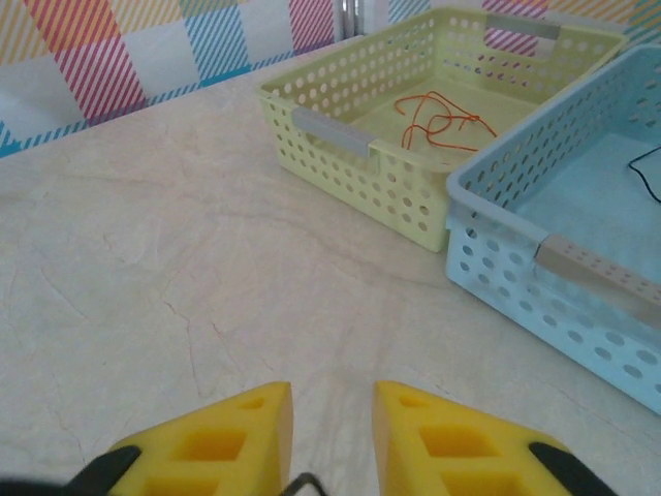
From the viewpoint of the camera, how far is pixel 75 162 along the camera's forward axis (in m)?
0.448

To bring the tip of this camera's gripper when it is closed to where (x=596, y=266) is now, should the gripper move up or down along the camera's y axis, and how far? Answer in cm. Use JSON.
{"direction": "up", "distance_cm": 2.8}

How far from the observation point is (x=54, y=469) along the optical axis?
0.711 ft

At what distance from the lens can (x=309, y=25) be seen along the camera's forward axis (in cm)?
68.4

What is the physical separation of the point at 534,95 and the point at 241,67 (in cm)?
43.7

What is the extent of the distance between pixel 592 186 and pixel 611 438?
0.722 ft

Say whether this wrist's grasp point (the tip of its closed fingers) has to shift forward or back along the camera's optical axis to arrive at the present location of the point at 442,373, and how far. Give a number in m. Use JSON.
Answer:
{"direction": "forward", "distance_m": 0.146}

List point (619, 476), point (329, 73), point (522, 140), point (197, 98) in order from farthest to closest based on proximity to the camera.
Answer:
point (197, 98) > point (329, 73) > point (522, 140) > point (619, 476)

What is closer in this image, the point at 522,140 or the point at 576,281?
the point at 576,281

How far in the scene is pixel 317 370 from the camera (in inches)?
9.72

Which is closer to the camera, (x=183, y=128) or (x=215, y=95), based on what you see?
(x=183, y=128)

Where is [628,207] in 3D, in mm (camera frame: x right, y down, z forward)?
(244, -34, 323)

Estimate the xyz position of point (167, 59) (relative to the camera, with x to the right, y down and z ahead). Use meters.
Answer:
(-0.226, -0.273, 0.578)

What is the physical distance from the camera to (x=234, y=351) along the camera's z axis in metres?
0.261

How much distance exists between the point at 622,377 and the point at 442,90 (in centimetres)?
38.5

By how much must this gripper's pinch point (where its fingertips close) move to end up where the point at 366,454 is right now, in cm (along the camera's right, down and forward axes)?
(2.0, 7.2, 11.8)

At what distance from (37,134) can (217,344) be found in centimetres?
46.1

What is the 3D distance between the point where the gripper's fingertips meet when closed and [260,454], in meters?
0.034

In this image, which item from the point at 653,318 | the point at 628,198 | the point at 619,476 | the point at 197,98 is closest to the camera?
the point at 653,318

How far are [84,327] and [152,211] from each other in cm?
12.7

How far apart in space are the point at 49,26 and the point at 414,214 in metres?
0.496

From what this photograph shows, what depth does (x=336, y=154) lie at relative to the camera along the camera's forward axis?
12.61 inches

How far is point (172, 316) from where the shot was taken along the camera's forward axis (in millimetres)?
285

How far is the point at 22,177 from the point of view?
43.5 cm

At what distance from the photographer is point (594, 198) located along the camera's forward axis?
1.095 ft

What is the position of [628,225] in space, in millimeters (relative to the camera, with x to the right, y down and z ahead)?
(232, -18, 308)

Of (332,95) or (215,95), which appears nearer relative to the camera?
(332,95)
